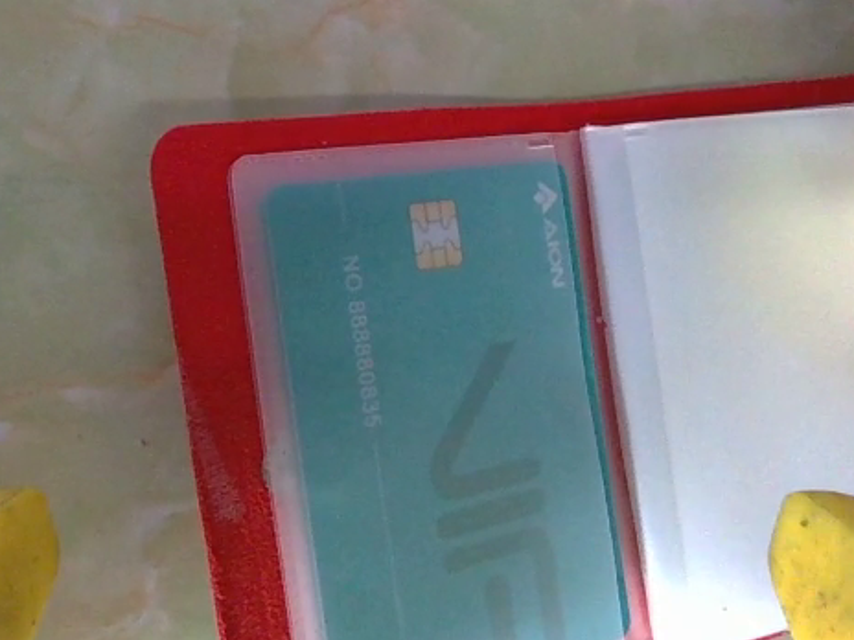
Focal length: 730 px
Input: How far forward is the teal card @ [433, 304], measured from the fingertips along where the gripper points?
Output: 0.03 meters.
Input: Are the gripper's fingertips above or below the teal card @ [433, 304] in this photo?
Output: Below.
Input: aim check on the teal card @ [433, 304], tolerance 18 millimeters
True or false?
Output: True.
